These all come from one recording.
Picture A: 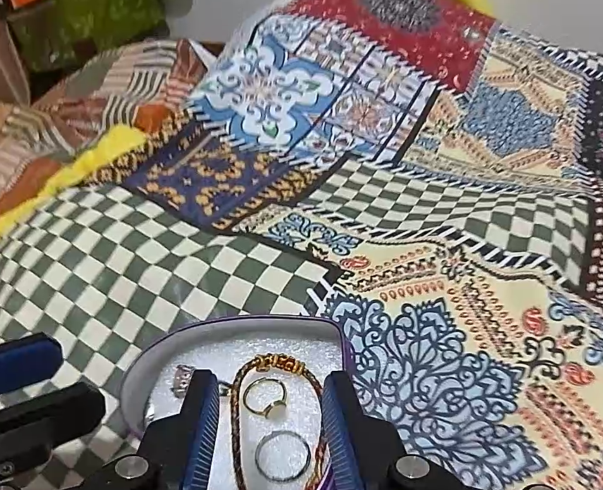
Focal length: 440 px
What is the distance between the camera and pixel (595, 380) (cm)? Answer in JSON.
{"value_cm": 16.9}
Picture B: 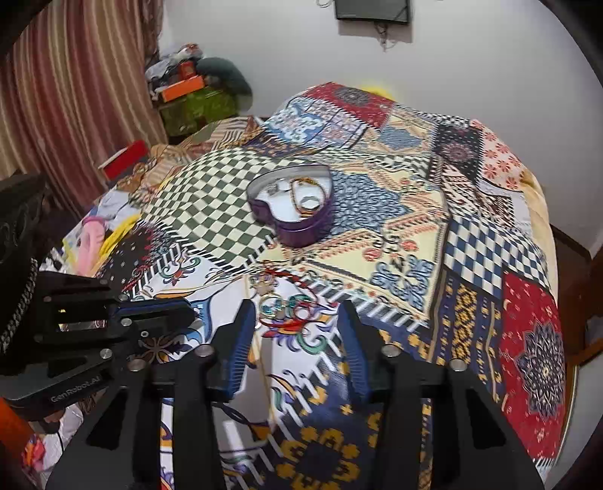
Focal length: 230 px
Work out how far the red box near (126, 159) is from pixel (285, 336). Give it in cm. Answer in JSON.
{"value_cm": 128.5}
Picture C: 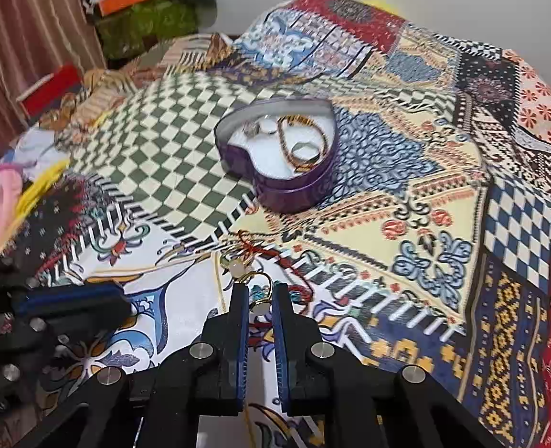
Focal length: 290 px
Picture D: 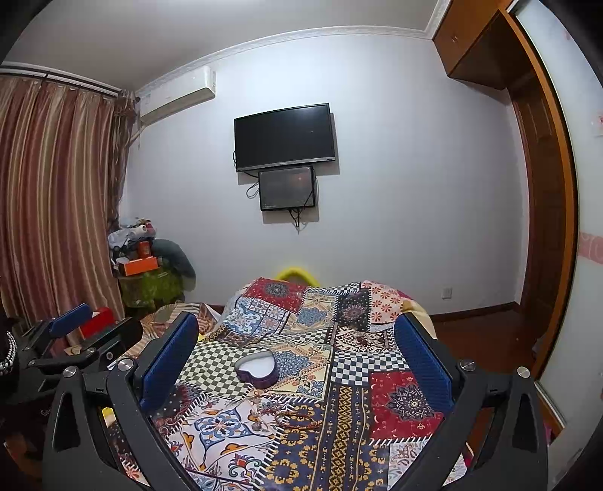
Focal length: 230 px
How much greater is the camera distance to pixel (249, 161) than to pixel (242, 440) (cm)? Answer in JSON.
{"value_cm": 135.8}
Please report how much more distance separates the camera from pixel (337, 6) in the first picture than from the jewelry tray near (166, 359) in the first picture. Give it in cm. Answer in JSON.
{"value_cm": 30.5}
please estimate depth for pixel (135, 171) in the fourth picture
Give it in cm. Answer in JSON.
{"value_cm": 193.2}
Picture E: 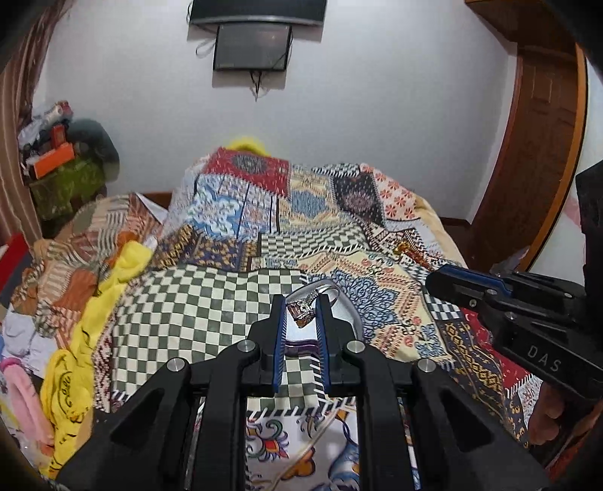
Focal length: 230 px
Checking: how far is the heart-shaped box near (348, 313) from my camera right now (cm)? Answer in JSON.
{"value_cm": 26.0}
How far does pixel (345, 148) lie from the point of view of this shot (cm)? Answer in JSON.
{"value_cm": 140.1}
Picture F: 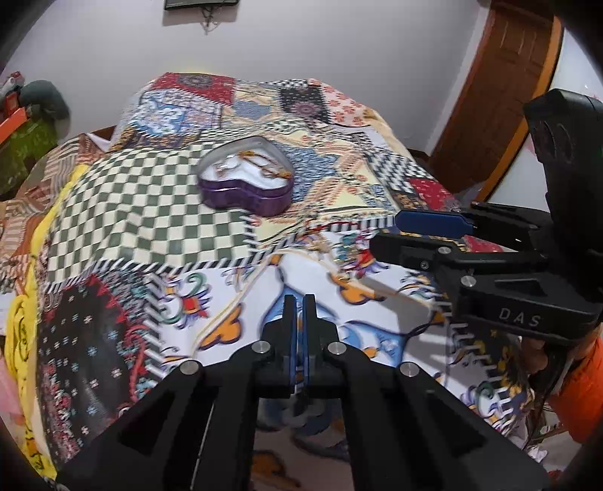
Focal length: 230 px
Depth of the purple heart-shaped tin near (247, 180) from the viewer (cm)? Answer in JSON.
{"value_cm": 21.0}
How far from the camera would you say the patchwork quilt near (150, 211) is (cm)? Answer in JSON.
{"value_cm": 19.5}
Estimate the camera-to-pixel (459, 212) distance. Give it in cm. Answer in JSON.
{"value_cm": 13.7}
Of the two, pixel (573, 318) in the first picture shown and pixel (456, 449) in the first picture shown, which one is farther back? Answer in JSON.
{"value": "pixel (573, 318) in the first picture shown"}
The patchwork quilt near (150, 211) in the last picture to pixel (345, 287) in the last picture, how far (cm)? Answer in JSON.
{"value_cm": 19.6}
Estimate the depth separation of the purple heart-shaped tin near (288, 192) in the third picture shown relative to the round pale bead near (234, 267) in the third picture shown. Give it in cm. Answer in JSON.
{"value_cm": 3.9}
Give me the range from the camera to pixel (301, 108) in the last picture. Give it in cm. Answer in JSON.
{"value_cm": 62.0}
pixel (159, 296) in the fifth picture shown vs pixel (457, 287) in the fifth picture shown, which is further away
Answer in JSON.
{"value": "pixel (159, 296) in the fifth picture shown"}
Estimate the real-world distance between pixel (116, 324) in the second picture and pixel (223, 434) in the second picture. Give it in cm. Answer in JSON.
{"value_cm": 8.7}
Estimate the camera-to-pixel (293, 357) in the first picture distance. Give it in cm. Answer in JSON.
{"value_cm": 18.2}
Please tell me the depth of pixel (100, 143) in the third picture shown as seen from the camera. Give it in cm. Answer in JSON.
{"value_cm": 28.6}
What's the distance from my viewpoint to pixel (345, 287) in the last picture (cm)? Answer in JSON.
{"value_cm": 15.5}
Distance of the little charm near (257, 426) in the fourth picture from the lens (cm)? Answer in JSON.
{"value_cm": 30.4}
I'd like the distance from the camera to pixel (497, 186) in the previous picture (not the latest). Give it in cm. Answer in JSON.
{"value_cm": 145.5}
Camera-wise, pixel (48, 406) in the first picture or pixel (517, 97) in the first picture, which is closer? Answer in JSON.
{"value": "pixel (48, 406) in the first picture"}
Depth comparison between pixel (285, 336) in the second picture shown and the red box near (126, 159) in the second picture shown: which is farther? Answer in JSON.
{"value": "red box near (126, 159) in the second picture shown"}
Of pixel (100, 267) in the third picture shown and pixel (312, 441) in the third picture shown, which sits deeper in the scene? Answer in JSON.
{"value": "pixel (100, 267) in the third picture shown"}
